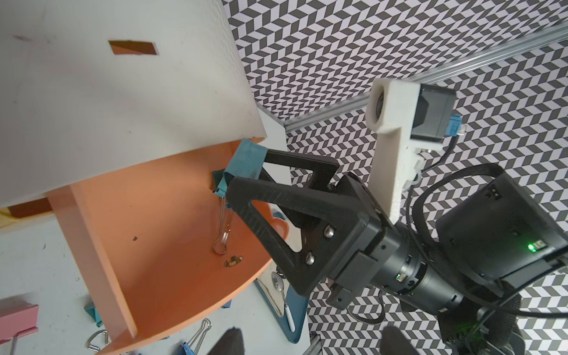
**So how much further back is pixel x=485, y=60 than pixel x=543, y=200, then?**
Approx. 11.1 cm

**Pixel x=64, y=136 or pixel x=501, y=7: which one is nearer the camera?**
Pixel x=64, y=136

**camera to pixel x=231, y=289 distance pls**
Approx. 18.1 cm

**What's the camera's distance to pixel x=429, y=44?**
Approx. 68.9 cm

**camera to pixel x=379, y=37 distance pls**
Approx. 63.3 cm

**Could you tell me how far apart pixel x=379, y=37 and pixel x=429, y=44 really are?**
Approx. 17.5 cm

